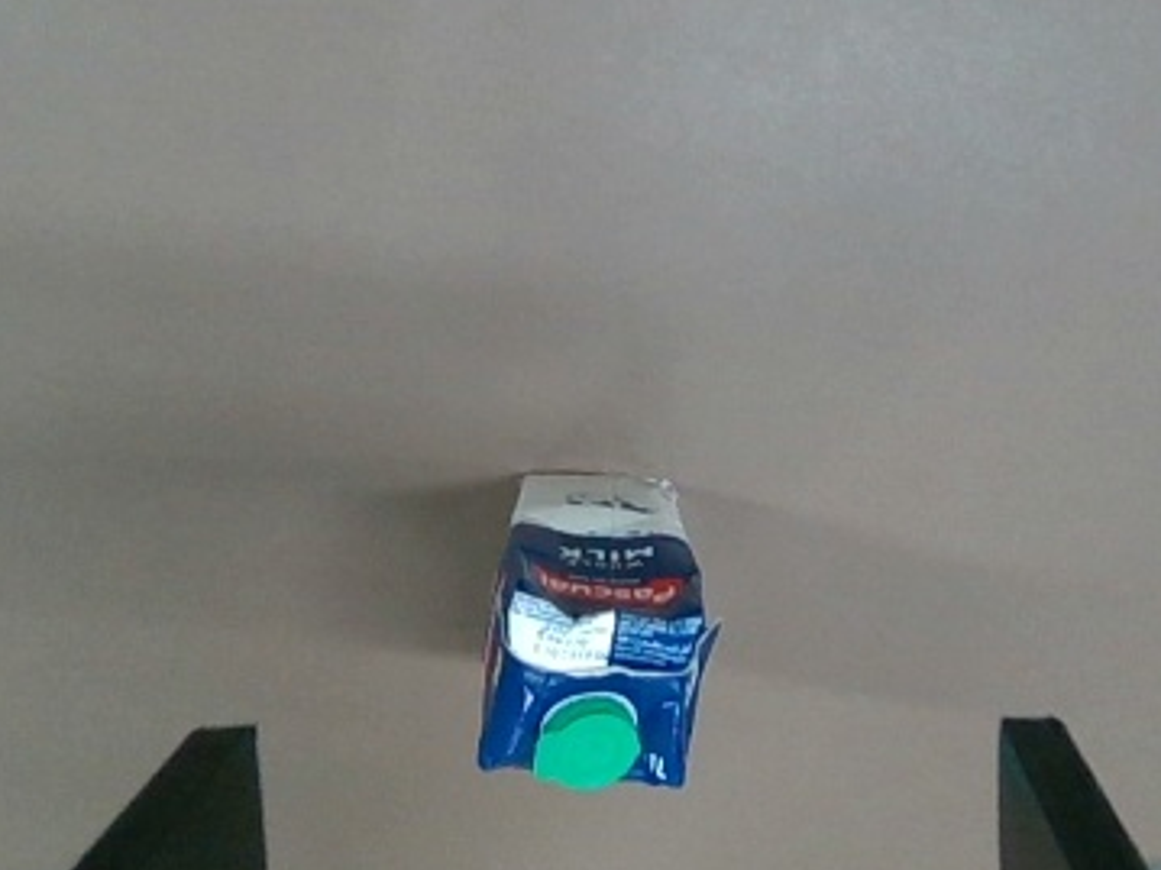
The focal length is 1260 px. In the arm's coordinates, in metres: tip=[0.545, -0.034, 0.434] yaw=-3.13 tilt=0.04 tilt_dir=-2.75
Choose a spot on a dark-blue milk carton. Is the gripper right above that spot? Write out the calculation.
Dark-blue milk carton: pixel (599, 635)
Spot straight below the gripper: (643, 320)
Error right in the picture ≈ -0.014 m
Error up in the picture ≈ -0.077 m
Picture right, in the arm's axes = (cos(yaw), sin(yaw)) = (cos(-3.13), sin(-3.13)) = (-1.000, -0.012)
Picture up, in the arm's axes = (-sin(yaw), cos(yaw)) = (0.012, -1.000)
Move = error right · picture right + error up · picture up = -0.014 · (-1.000, -0.012) + (-0.077) · (0.012, -1.000) = (0.013, 0.077) m
New position = tip + move = (0.545, -0.034) + (0.013, 0.077) = (0.558, 0.043) m
Distance to move = √(0.013² + 0.077²) = 0.078 m
Lined up (within 0.02 m)? 0.078 ≥ 0.02, so no
